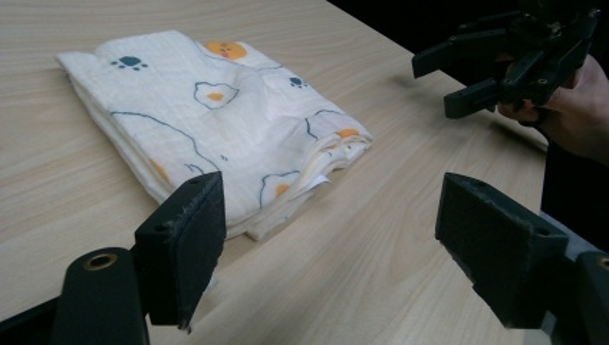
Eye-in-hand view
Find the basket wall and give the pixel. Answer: not in this picture
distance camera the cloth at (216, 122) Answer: about 6.7 inches
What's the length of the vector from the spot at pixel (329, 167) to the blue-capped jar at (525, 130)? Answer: not in the image
